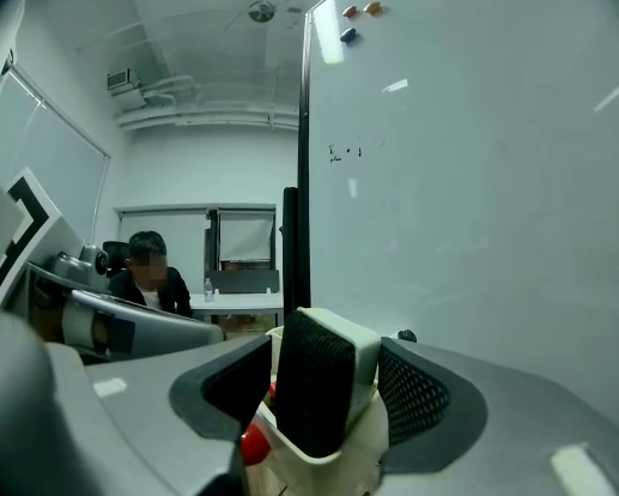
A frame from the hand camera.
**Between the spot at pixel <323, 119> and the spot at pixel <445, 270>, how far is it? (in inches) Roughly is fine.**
Roughly 9 in.

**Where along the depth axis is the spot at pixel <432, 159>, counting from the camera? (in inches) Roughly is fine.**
It's about 4 in away.

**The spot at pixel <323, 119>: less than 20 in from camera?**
yes

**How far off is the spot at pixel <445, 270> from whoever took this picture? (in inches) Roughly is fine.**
Somewhere near 4 in.

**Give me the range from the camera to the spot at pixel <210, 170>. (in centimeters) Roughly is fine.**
197 cm or so.

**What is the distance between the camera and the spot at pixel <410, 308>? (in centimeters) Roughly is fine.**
12 cm or so.

